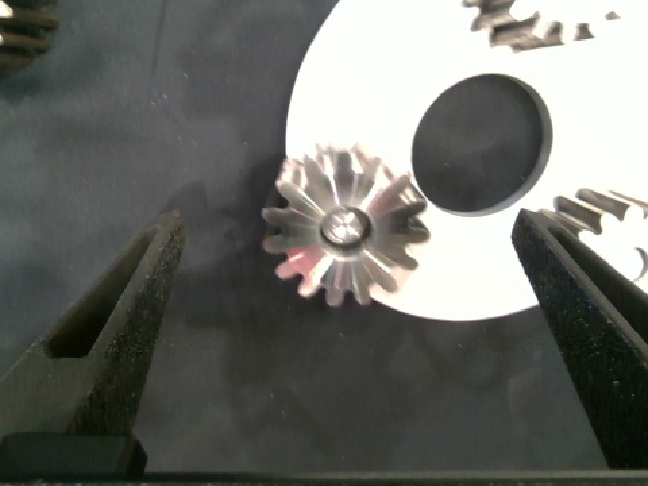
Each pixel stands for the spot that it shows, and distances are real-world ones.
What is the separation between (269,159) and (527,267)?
94 mm

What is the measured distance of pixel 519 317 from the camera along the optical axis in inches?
7.57

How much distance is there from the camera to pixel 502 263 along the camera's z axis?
17.8 centimetres

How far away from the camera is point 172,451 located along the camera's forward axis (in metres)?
0.211

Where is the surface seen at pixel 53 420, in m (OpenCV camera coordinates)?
(-0.041, 0.027, 0.064)

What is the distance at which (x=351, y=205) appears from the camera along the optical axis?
0.429 feet

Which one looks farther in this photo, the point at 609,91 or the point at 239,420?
the point at 239,420

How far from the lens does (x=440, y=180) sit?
0.553 ft

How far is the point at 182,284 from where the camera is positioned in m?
0.180

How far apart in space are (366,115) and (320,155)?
1.50 inches

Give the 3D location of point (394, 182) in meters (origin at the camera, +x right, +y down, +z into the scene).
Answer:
(0.021, -0.018, 0.129)

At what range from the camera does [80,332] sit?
82 millimetres

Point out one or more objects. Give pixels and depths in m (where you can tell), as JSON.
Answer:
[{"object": "larger gear", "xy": [342, 226], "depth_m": 0.135}, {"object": "white ring plate", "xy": [627, 161]}]

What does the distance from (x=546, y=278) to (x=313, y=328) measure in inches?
4.07

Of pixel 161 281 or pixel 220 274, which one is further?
pixel 220 274

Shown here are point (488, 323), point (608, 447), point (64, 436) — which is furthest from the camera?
point (488, 323)

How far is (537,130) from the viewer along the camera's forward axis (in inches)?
6.45

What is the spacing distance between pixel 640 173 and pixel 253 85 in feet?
0.479
